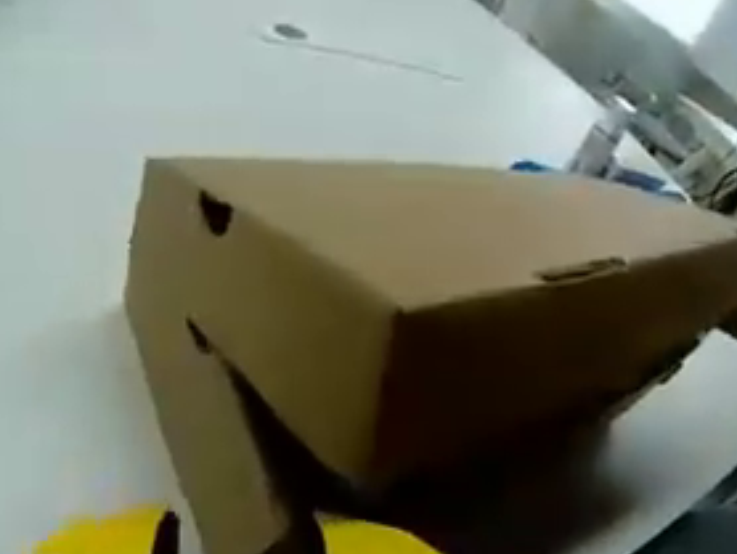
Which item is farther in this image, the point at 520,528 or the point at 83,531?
the point at 520,528

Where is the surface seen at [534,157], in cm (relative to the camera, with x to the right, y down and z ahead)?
(19.6, -13.4, 62.1)

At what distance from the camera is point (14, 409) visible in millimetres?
198

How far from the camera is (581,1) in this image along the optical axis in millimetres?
3814

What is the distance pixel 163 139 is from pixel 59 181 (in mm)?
89

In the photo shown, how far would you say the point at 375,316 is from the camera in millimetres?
98

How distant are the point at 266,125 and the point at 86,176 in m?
0.164

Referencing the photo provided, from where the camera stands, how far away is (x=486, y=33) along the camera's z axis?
3.253ft

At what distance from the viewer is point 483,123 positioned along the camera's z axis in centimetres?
62.8

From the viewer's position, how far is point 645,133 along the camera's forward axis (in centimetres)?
265.9

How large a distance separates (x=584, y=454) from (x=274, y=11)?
588mm

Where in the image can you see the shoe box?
(430,337)

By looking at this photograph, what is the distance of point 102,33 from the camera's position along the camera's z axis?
441 millimetres

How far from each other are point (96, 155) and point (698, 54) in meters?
4.513

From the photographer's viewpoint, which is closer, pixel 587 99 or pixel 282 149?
pixel 282 149

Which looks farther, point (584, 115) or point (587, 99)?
point (587, 99)

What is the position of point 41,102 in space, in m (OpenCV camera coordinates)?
(-0.232, -0.128, 0.340)

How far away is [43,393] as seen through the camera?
0.209 metres
